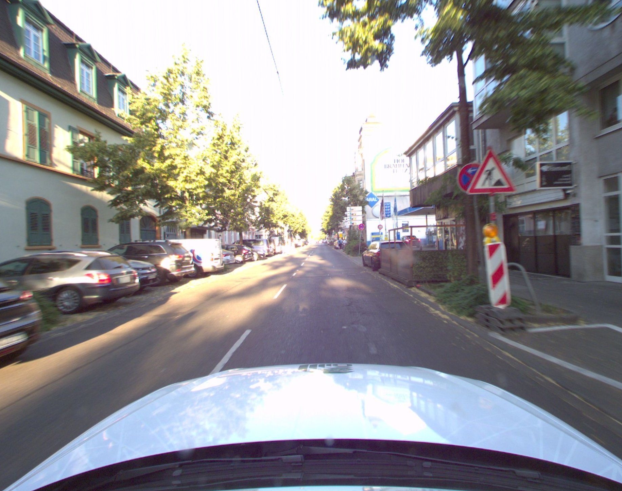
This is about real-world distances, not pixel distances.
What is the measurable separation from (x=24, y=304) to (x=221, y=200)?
26149 mm

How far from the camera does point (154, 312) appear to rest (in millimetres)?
8038

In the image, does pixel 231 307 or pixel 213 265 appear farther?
pixel 213 265

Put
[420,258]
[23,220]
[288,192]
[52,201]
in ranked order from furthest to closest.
[288,192] > [52,201] > [23,220] > [420,258]

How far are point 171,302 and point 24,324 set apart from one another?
202 inches

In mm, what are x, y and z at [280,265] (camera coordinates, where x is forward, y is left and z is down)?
(22410, 2000, 1319)

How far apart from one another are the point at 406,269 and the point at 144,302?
7923mm

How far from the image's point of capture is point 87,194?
707 inches

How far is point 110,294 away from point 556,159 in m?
13.5

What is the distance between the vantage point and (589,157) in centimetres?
905

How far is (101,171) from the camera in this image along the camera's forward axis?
16.7 meters

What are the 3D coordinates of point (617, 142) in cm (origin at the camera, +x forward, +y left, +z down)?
(842, -811, -270)

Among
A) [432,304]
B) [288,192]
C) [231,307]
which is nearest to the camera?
[432,304]

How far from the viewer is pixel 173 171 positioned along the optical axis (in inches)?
694

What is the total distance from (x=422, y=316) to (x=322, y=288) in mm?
4516

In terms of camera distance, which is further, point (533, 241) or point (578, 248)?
point (533, 241)

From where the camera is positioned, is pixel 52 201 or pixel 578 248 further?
pixel 52 201

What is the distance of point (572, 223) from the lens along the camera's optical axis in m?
9.50

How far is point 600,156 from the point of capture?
8.94 metres

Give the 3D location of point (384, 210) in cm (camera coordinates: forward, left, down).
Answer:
(3725, -842, -395)

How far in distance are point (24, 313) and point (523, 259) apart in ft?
45.7

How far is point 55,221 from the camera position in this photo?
1577 centimetres

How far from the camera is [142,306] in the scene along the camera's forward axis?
9040 millimetres
